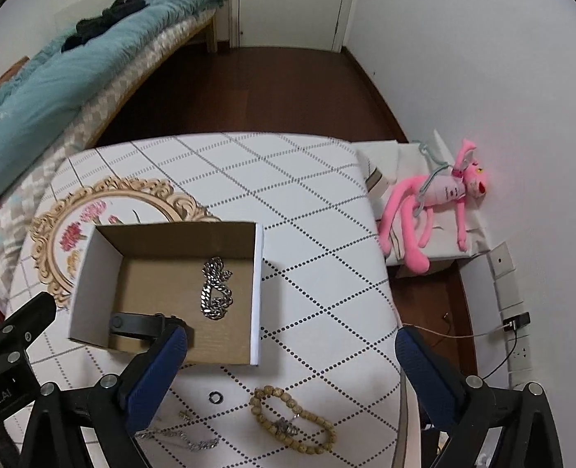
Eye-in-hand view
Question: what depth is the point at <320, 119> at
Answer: The point at <320, 119> sits about 1.155 m away.

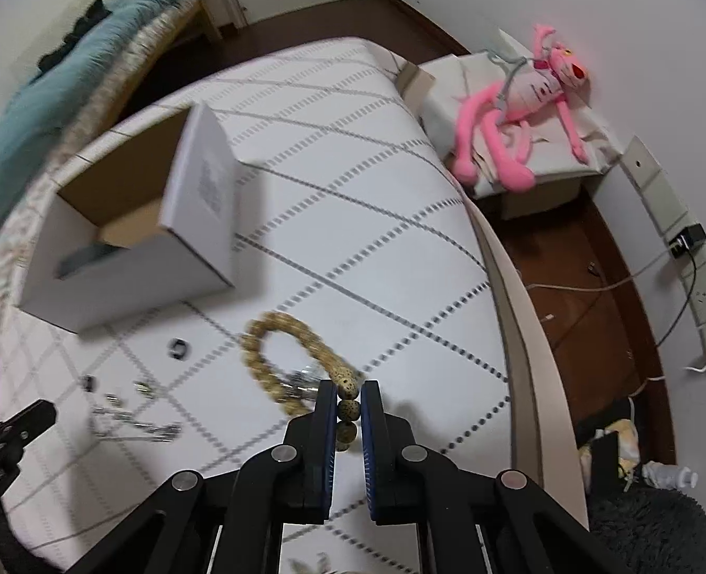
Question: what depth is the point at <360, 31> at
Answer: The point at <360, 31> sits about 1.200 m away.

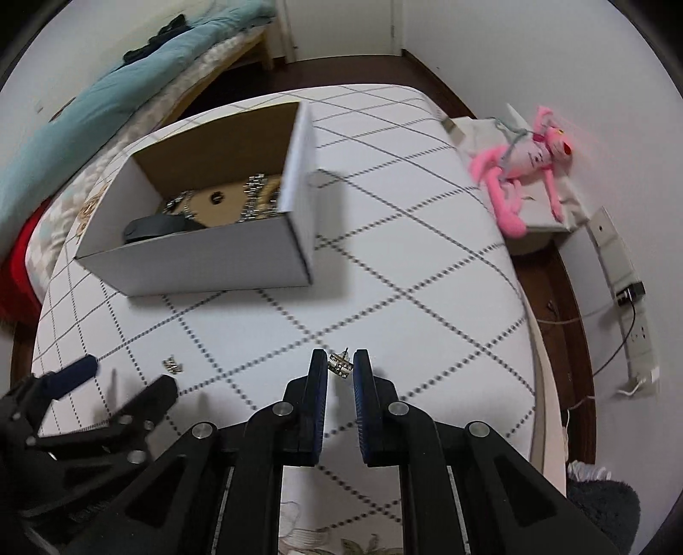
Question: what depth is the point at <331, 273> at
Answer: The point at <331, 273> sits about 0.173 m away.

